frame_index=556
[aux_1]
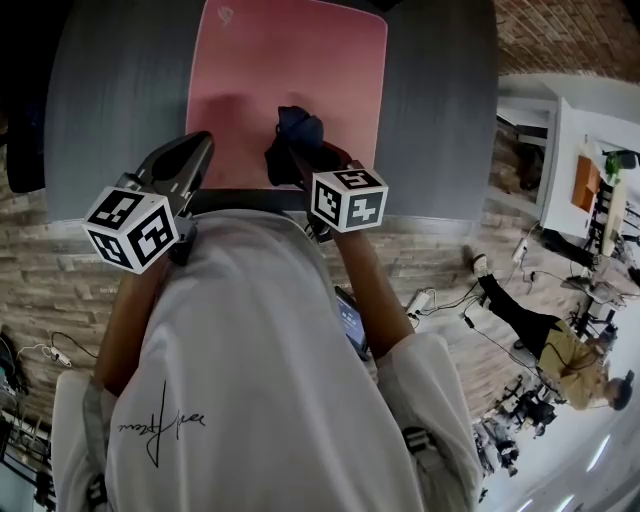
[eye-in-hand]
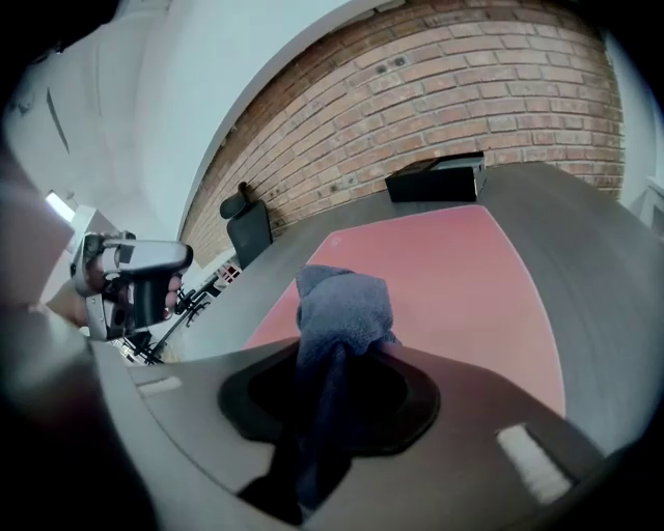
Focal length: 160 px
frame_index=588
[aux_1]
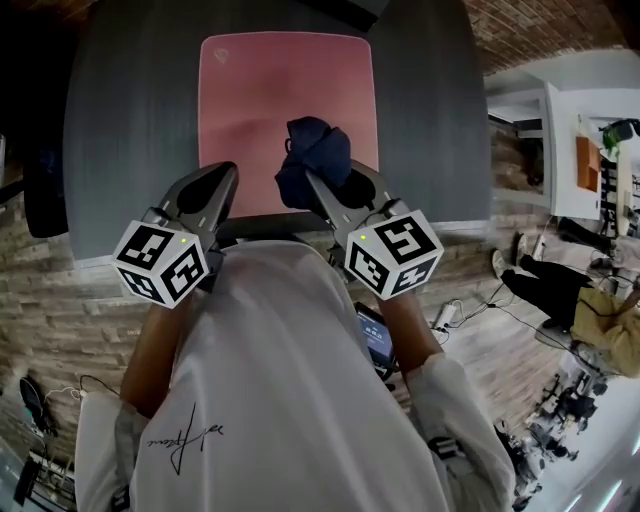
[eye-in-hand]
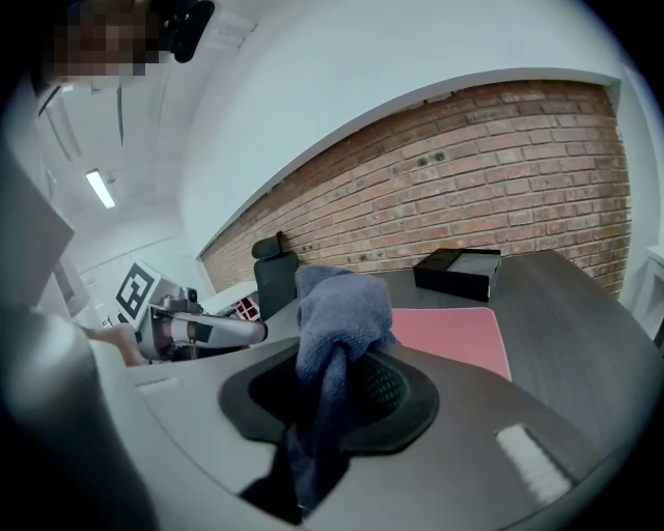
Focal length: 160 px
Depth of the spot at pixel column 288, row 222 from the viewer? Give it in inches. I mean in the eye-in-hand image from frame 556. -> 38.7 inches.
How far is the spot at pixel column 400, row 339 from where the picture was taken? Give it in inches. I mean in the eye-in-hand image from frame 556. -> 5.8 inches.
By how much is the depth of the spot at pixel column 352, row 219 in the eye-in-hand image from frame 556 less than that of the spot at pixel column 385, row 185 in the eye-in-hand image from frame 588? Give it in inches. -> 5.0 inches.
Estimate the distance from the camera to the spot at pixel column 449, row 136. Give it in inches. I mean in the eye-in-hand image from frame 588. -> 16.6 inches.
